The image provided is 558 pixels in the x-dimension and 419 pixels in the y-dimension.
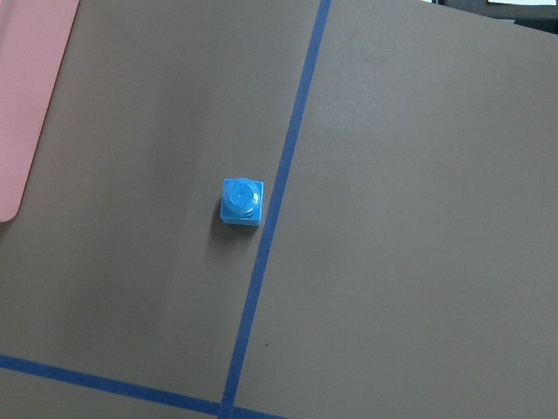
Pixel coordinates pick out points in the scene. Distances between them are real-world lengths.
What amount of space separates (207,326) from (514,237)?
28.2 centimetres

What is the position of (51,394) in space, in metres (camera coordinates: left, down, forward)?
(0.181, 0.148, 0.318)

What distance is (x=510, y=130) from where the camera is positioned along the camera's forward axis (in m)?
0.377

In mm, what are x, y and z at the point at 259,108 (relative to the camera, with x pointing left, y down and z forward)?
(19, -90, 364)

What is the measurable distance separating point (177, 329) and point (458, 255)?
0.250 meters

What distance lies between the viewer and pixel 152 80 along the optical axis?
14.22 inches

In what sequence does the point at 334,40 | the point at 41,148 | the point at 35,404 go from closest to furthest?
the point at 35,404 → the point at 41,148 → the point at 334,40

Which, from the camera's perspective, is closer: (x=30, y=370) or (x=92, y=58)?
(x=30, y=370)

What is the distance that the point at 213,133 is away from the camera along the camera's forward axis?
0.358m

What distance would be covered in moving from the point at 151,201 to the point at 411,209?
22.8 cm

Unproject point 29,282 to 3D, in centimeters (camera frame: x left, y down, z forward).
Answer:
(20.5, 6.1, 32.9)

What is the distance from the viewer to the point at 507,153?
1.224 ft

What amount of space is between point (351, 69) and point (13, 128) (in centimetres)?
28.6

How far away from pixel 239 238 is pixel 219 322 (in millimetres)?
71

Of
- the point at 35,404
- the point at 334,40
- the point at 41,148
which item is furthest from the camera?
the point at 334,40

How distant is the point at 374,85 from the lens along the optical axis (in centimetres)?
37.5

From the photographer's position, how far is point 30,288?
32.8 cm

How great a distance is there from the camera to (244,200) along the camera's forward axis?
0.296 m

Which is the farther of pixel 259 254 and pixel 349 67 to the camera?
pixel 349 67

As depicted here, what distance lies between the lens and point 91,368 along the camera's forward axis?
1.059 ft

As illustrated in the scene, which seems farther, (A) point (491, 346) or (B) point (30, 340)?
(A) point (491, 346)

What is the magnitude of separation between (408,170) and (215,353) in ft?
0.755

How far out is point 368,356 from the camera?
338mm
